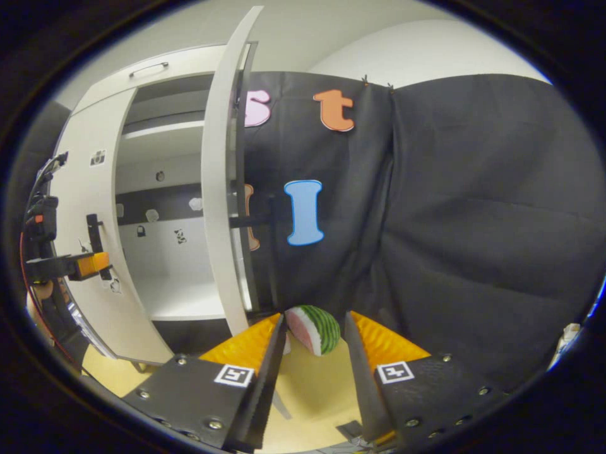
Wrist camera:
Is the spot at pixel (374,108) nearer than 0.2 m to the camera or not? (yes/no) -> No.
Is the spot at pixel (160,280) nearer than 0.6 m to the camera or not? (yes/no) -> Yes.
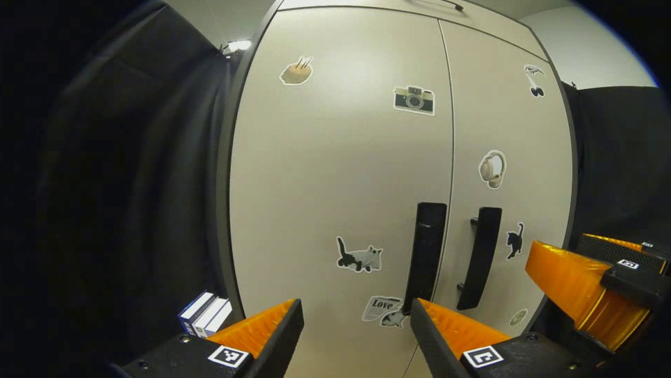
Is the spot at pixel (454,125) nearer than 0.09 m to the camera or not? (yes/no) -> No.
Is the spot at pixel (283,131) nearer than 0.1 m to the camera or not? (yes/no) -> No.
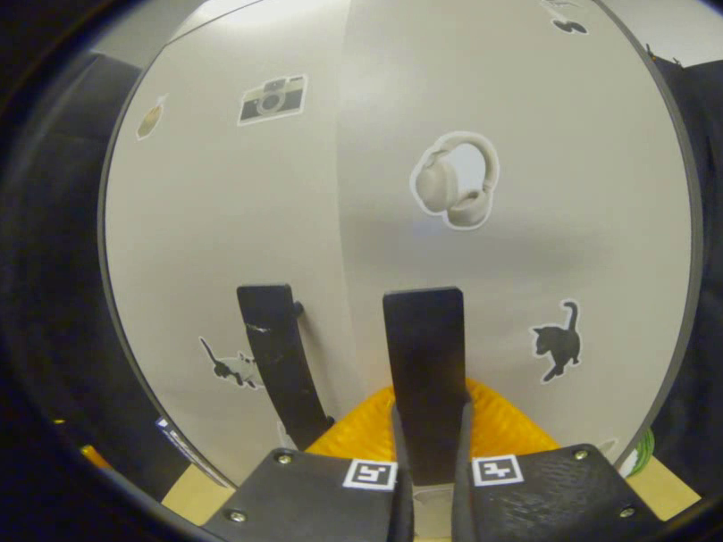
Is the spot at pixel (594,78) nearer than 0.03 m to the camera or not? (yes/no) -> No.
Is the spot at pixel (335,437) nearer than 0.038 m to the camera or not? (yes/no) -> No.
